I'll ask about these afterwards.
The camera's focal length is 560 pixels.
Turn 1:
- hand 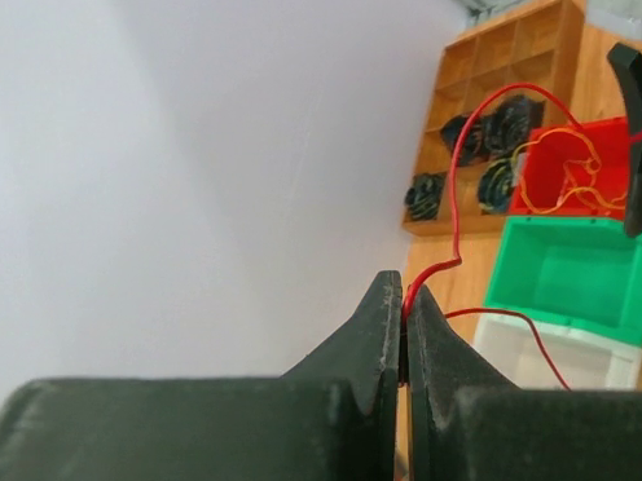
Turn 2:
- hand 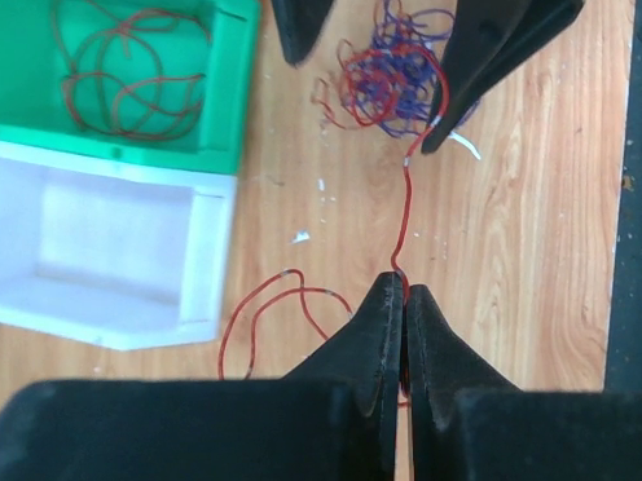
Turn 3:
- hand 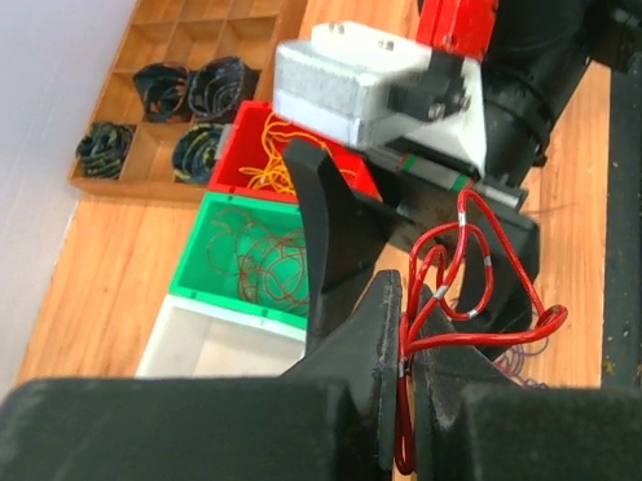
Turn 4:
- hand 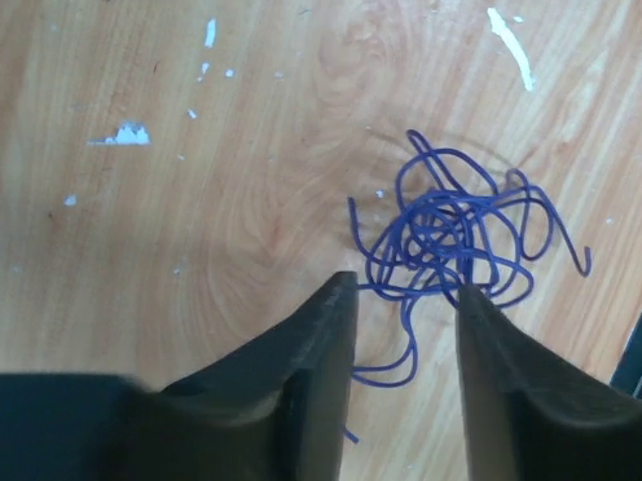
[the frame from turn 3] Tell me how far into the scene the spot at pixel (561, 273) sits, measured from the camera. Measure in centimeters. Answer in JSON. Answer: {"result_cm": 54.1}
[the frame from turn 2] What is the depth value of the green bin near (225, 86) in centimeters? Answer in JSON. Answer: {"result_cm": 38.5}
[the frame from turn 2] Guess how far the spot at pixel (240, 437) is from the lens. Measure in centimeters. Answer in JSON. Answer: {"result_cm": 3.4}
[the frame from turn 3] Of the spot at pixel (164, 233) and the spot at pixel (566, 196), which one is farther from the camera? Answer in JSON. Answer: {"result": "spot at pixel (164, 233)"}
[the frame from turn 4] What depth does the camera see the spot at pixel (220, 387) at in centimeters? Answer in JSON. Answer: {"result_cm": 7.9}
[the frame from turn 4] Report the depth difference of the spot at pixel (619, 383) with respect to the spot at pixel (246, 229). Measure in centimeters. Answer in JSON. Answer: {"result_cm": 6.9}
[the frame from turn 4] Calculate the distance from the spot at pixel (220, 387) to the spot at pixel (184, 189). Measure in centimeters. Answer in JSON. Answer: {"result_cm": 12.8}
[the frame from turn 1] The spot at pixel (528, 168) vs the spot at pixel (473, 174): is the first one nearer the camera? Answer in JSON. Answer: {"result": true}
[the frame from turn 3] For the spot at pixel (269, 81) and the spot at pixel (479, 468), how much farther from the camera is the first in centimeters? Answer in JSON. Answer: {"result_cm": 70.3}
